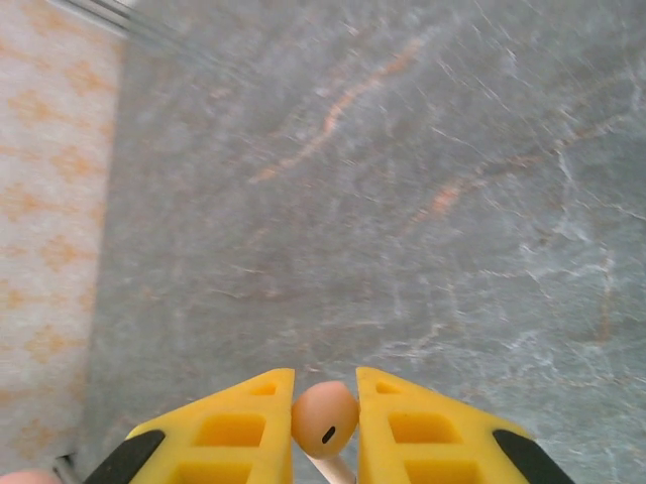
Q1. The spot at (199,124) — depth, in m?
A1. 0.424 m.

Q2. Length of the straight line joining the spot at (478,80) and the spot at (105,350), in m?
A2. 0.551 m.

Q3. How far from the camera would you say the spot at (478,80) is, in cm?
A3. 22.0 cm.

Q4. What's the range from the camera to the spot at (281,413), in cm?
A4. 6.8 cm.

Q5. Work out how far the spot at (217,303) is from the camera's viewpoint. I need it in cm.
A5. 36.6 cm.

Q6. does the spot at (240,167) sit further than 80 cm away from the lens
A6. No.

